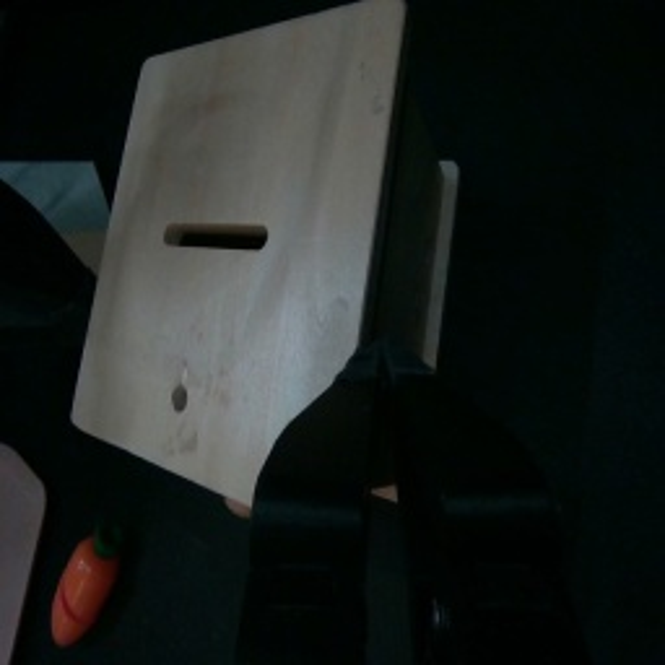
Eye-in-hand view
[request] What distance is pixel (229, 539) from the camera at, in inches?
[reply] Roughly 10.6 inches from the viewpoint.
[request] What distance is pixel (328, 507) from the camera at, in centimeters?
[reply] Pixel (328, 507) sits about 7.2 centimeters away.
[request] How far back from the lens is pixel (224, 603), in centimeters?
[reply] The camera is 26.3 centimeters from pixel (224, 603).
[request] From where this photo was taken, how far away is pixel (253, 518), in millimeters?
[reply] The camera is 71 millimeters from pixel (253, 518).
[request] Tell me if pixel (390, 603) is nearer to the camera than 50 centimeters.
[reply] Yes
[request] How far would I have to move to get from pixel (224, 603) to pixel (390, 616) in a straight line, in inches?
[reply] It comes to 4.4 inches.
